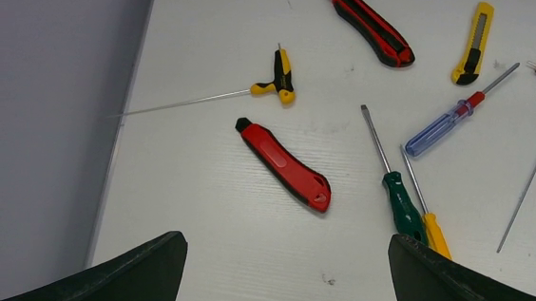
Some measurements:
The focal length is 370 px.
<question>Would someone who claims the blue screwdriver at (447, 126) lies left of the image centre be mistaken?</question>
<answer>Yes.</answer>
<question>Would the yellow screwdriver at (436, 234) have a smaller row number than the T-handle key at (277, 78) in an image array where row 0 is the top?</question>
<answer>No.</answer>
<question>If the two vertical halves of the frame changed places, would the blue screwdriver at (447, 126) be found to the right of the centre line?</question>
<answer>No.</answer>
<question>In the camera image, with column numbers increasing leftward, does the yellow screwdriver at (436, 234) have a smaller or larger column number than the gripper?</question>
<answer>Smaller.</answer>
